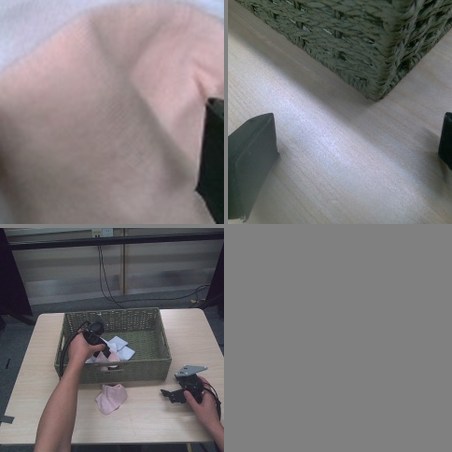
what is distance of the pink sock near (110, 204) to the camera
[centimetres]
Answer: 10.9
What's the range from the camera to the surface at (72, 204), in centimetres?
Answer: 10.8
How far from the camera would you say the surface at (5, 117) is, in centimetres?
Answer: 9.4
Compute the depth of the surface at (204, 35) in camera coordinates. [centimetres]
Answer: 12.1
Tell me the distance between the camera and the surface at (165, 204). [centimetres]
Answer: 10.3
